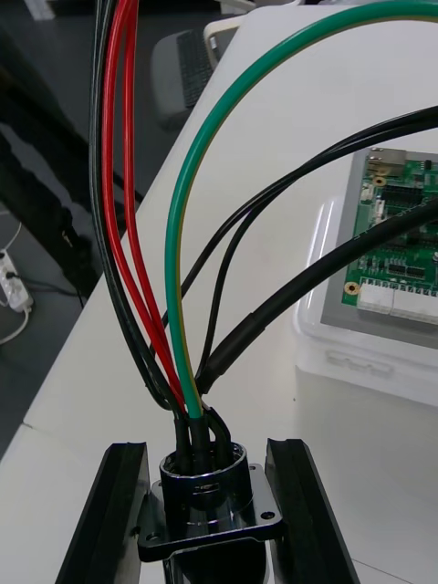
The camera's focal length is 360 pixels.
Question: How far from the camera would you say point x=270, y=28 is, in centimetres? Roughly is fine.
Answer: About 70 centimetres.

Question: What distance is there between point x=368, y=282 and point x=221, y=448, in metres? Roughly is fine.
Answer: About 0.17 metres.

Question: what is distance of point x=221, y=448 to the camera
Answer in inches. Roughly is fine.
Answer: About 4 inches.

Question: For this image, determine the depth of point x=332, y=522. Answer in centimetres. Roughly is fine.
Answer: About 8 centimetres.

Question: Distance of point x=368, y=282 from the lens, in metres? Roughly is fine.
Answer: About 0.23 metres.

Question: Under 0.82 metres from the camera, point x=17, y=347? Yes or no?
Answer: No.

